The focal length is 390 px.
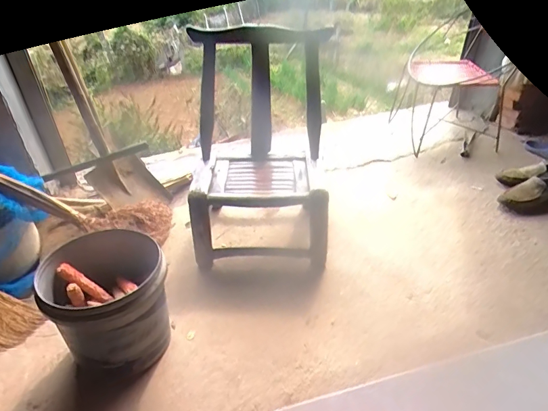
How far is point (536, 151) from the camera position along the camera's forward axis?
180.3 centimetres

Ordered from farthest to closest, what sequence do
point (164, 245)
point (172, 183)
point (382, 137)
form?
point (382, 137) > point (172, 183) > point (164, 245)

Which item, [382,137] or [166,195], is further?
[382,137]

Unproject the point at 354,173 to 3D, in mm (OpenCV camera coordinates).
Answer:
(340, -135, 1658)

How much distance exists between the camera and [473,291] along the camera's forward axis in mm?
1133

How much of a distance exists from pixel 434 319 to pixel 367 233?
39.2 cm

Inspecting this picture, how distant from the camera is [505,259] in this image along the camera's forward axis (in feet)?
4.05

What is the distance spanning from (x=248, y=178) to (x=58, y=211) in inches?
22.98

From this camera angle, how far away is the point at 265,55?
1.21m

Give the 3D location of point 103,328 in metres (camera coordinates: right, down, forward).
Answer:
(-0.344, 0.250, 0.797)

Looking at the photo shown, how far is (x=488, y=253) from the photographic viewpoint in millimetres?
1265

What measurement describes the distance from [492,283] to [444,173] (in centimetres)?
63.7

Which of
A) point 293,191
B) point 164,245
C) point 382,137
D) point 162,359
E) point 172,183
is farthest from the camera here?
point 382,137

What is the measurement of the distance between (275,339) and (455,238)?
28.11 inches

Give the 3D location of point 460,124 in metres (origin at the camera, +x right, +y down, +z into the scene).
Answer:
(0.937, -0.410, 1.981)

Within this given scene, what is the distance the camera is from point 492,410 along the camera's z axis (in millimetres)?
310

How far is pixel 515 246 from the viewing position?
1290 millimetres

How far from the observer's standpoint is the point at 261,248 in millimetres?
1299

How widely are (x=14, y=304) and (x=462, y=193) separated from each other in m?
1.54

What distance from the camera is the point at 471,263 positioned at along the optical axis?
48.16 inches

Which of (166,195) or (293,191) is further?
(166,195)

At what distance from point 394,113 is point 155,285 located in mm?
1602

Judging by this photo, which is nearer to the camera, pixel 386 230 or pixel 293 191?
pixel 293 191
